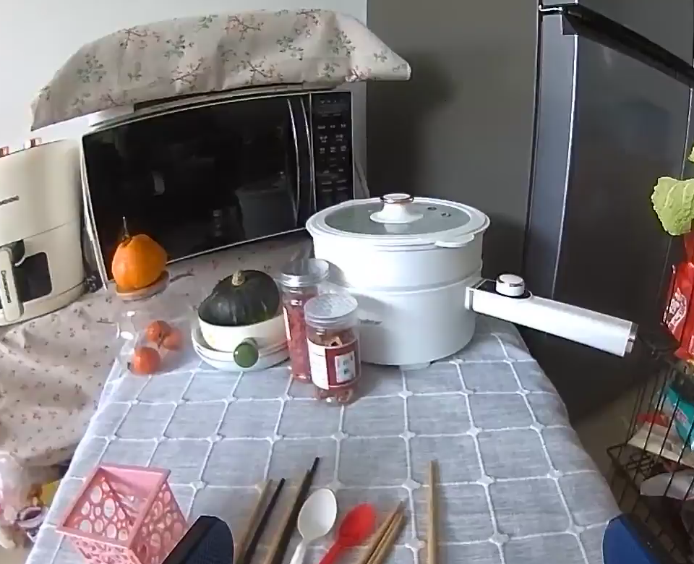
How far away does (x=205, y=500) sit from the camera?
0.38m

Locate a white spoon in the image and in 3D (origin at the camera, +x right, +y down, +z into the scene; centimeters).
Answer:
(317,515), at (-3.1, 20.0, 35.1)

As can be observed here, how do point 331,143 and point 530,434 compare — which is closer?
point 530,434

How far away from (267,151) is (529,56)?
0.43 metres

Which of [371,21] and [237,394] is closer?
[237,394]

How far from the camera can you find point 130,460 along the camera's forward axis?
43.2cm

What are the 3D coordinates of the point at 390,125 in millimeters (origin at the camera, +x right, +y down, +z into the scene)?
(85, -358, 966)

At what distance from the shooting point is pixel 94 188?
1.936 feet

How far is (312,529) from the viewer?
335mm

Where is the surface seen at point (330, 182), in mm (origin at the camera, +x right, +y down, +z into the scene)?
(-32, -173, 759)

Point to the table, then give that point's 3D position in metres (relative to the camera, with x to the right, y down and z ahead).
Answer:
[489,432], at (0.149, 0.155, 0.428)

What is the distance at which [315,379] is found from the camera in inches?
19.56

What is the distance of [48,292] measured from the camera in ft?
2.11

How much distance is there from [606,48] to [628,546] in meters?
0.69

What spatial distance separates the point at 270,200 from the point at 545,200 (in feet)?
1.42

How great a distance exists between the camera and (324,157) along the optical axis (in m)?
0.74

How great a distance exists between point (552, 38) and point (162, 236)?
2.124ft

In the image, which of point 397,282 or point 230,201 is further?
point 230,201

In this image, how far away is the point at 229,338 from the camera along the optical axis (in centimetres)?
54.5
